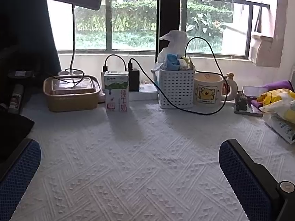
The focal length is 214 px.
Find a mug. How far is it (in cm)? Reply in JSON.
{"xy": [209, 93], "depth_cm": 57.6}
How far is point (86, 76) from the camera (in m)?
0.654
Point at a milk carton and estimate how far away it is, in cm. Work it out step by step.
Pixel: (117, 94)
Edge pixels: (115, 72), (115, 111)
Apparent size = 111 - 72 = 39 px
Real size ≈ 10.8 cm
Distance = focal length × real size / apparent size = 214 × 10.8 / 39 = 59.3 cm
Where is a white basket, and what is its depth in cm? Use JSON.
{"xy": [175, 88], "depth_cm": 57.6}
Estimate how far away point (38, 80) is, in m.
0.594
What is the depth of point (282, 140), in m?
0.399
